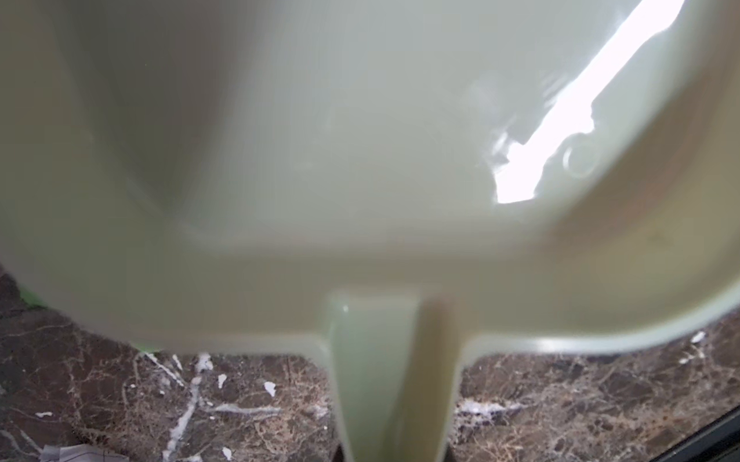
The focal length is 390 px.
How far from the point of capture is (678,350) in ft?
0.489

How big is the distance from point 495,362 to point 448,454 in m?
0.089

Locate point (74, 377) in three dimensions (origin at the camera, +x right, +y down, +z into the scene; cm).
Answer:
(-14.3, 6.7, 19.8)

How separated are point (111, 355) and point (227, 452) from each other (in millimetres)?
74

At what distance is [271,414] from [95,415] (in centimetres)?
9.5

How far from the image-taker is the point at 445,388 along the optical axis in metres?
0.067

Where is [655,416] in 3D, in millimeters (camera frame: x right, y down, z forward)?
(127, 77, 164)

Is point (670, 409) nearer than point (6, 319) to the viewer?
Yes

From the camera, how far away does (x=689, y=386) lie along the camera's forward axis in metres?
0.156

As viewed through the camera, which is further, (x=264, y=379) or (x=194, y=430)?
(x=194, y=430)

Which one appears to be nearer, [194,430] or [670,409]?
[670,409]

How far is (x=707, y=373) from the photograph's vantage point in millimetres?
152

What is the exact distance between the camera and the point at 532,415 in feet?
0.566

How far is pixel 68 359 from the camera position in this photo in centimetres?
19.4

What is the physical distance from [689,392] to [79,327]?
0.270 meters

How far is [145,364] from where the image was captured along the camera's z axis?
0.189 metres

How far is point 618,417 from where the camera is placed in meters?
0.167
